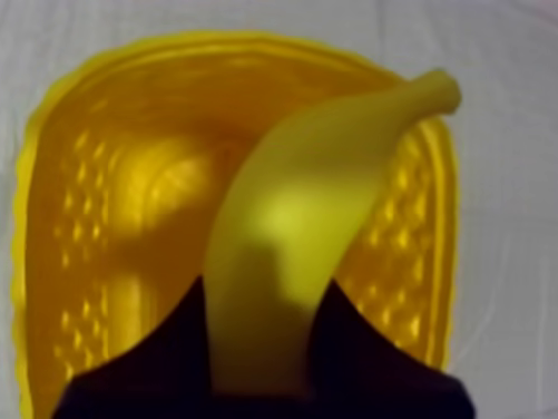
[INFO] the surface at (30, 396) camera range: 133 mm.
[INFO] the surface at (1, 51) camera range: 232 mm.
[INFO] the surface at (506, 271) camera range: 304 mm.
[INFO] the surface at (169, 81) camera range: 175 mm.
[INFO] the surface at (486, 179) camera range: 301 mm.
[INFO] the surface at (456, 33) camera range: 301 mm.
